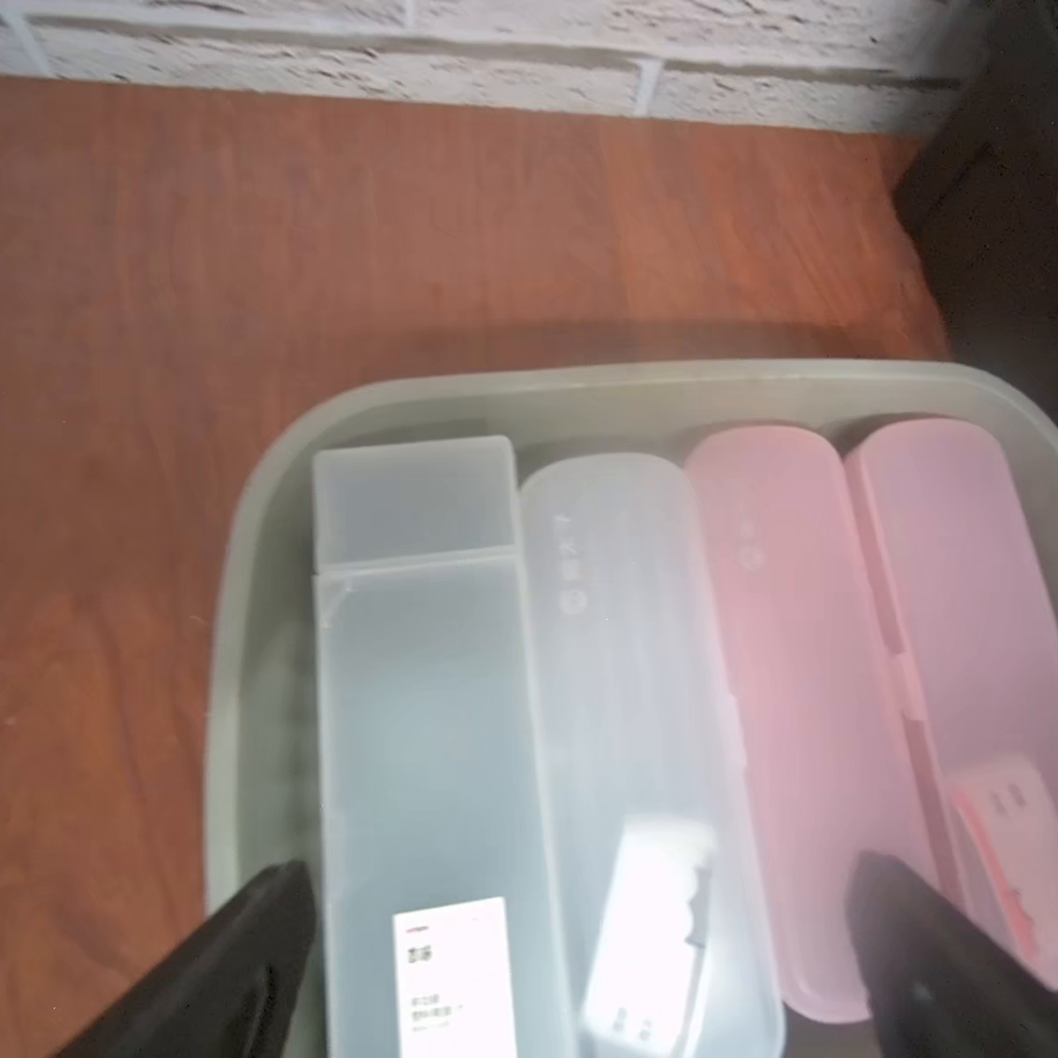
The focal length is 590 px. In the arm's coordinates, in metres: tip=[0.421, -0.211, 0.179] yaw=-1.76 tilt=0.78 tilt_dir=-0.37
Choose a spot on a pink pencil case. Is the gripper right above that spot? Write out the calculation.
Pink pencil case: pixel (787, 687)
Where the gripper would land: (533, 805)
Error right in the image ≈ 0.104 m
Error up in the image ≈ 0.038 m
Image right, in the arm's axes = (cos(yaw), sin(yaw)) = (cos(-1.76), sin(-1.76)) = (-0.188, -0.982)
Image up, in the arm's axes = (-sin(yaw), cos(yaw)) = (0.982, -0.188)
Move = error right × image right + error up × image up = 0.104 × (-0.188, -0.982) + 0.038 × (0.982, -0.188) = (0.018, -0.109) m
New position = tip + move = (0.421, -0.211) + (0.018, -0.109) = (0.439, -0.320) m
Distance to move = √(0.018² + (-0.109)²) = 0.110 m
Lined up (within 0.02 m)? 0.110 ≥ 0.02, so no
